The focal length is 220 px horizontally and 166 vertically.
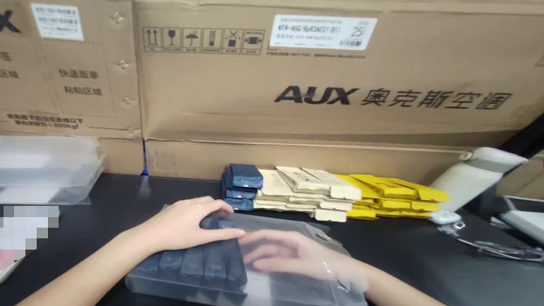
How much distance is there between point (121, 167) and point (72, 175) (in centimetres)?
11.7

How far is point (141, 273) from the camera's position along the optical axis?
18.7cm

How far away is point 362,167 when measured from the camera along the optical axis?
585mm

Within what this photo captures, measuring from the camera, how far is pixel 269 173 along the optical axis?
19.42 inches

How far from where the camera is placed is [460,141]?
58.7 cm

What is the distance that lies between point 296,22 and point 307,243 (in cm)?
40.3

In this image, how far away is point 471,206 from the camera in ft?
2.130

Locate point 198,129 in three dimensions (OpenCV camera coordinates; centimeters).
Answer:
(-14.1, -6.3, 42.7)

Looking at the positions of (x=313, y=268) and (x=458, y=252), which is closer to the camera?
(x=313, y=268)

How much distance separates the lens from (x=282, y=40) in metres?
0.385

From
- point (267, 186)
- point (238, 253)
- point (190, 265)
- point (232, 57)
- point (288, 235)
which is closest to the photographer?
point (190, 265)

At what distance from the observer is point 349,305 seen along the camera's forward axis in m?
0.233

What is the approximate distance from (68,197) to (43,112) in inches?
8.79

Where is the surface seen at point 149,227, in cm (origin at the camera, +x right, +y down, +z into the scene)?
(-13.3, 11.2, 21.3)

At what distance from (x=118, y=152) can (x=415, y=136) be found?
593 millimetres

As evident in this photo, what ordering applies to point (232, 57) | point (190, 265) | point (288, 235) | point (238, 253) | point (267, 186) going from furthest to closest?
point (267, 186), point (232, 57), point (288, 235), point (238, 253), point (190, 265)

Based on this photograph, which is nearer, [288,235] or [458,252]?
[288,235]

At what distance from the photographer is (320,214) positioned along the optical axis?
17.51 inches

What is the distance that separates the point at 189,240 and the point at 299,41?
0.405 m

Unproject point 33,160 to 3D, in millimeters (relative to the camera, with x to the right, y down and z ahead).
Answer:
(-436, 11, 302)

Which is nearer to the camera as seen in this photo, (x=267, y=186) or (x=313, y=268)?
(x=313, y=268)

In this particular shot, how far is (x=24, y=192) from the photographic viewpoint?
274 millimetres

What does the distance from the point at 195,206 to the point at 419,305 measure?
26.1 centimetres
